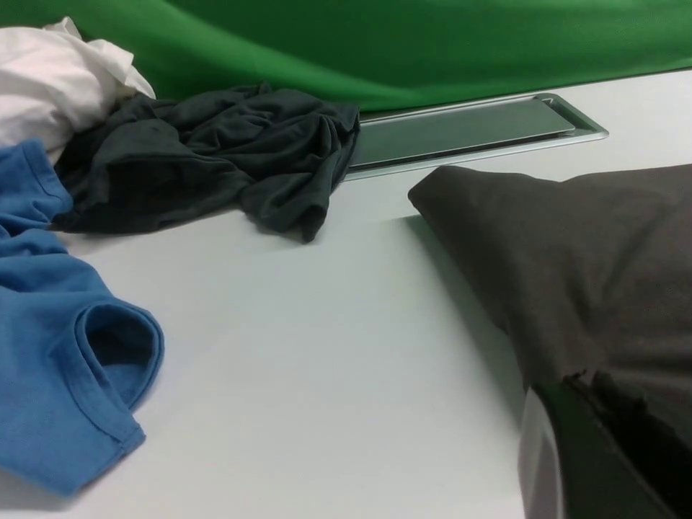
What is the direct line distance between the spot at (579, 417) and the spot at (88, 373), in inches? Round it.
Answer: Looks like 12 inches.
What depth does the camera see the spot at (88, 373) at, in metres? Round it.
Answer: I'd say 0.34 metres.
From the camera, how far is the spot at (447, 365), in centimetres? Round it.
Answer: The depth is 35 centimetres.
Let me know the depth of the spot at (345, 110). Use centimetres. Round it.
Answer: Maybe 59 centimetres.
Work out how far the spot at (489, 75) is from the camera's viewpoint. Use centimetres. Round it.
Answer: I'd estimate 66 centimetres.
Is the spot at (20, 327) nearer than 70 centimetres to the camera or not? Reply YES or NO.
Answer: YES.
